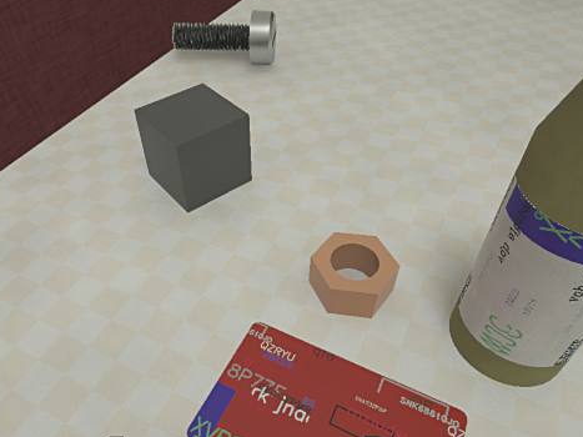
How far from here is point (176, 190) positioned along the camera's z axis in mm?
242

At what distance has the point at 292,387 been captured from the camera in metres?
0.177

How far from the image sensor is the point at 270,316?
201 millimetres

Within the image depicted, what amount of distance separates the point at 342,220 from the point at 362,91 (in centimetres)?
13.2

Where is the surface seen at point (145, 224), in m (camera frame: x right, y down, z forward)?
(-0.075, 0.003, 0.238)

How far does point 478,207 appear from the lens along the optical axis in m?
0.253

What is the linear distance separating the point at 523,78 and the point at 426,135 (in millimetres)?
109

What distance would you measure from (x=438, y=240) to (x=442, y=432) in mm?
94

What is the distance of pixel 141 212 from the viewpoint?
0.801 feet

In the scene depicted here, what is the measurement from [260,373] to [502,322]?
87 millimetres

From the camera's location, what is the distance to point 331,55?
1.239 ft

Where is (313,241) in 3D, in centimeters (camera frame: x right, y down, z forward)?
(1.1, 1.1, 23.3)

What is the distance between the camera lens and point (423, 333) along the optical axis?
0.198 metres

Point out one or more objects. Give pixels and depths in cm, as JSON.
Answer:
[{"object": "block", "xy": [196, 145], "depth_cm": 22.3}, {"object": "bolt", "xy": [231, 36], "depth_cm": 35.0}, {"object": "card", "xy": [318, 422], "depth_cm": 16.9}, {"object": "nut", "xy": [357, 259], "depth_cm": 21.6}, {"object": "bottle", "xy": [567, 221], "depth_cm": 13.2}]

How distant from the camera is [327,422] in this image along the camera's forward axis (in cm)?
16.9
